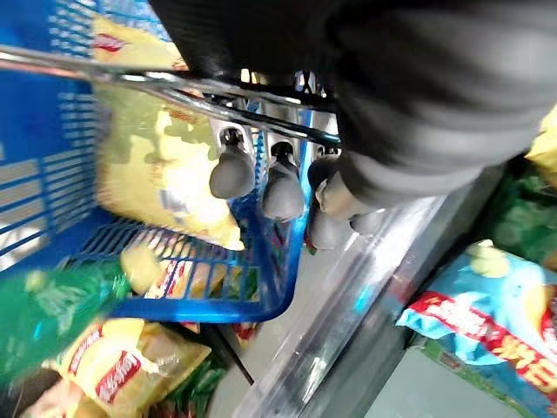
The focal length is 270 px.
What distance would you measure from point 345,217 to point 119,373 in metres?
0.563

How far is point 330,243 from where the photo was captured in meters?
0.126

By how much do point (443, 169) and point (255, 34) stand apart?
0.169 ft

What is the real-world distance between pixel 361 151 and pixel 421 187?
17 mm

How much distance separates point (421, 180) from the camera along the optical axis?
6.5cm

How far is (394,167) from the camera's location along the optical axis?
63 millimetres

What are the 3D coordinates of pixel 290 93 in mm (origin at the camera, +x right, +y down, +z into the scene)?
(2, -43, 89)

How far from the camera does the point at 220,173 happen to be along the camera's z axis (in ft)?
0.360

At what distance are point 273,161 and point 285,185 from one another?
0.021 meters

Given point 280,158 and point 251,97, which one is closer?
point 251,97

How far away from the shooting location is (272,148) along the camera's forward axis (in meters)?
0.127

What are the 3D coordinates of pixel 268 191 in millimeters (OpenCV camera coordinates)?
(-7, -14, 114)

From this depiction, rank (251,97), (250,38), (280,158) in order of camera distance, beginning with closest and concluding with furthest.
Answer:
(250,38) → (251,97) → (280,158)

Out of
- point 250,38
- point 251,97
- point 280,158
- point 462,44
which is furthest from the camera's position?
point 280,158

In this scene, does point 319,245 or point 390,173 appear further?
point 319,245

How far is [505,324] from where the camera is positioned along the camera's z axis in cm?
29.3

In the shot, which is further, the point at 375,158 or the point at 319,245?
the point at 319,245

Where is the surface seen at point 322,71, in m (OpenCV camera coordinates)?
(0.009, -0.038, 0.067)

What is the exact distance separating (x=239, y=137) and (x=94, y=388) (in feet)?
1.909

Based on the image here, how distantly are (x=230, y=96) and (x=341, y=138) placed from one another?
0.139 ft

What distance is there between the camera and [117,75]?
3.34 inches

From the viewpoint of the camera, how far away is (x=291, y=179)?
11.4cm

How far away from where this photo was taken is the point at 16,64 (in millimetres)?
76
